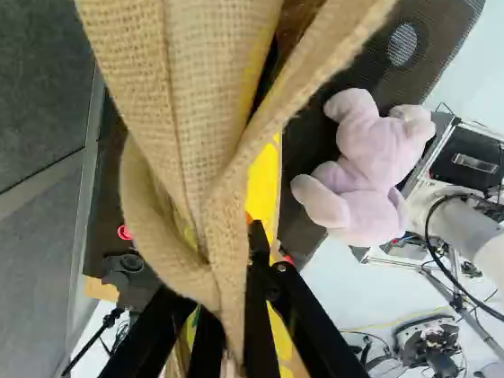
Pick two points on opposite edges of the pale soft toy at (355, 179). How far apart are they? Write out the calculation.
Actual span ≈ 23.3 cm
Endpoints: (338, 236), (377, 110)
Span in the image = √((377 − 338)² + (236 − 110)²) = 132 px
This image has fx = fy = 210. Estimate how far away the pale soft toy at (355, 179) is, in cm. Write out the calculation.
Depth = focal length × actual span ÷ span in the image = 210 × 23.3 ÷ 132 = 37.1 cm
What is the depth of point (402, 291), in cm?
167.2
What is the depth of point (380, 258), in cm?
78.7
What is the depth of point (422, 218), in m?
0.67
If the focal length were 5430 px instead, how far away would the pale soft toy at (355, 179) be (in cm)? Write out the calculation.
Depth = focal length × actual span ÷ span in the image = 5430 × 23.3 ÷ 132 = 958.5 cm
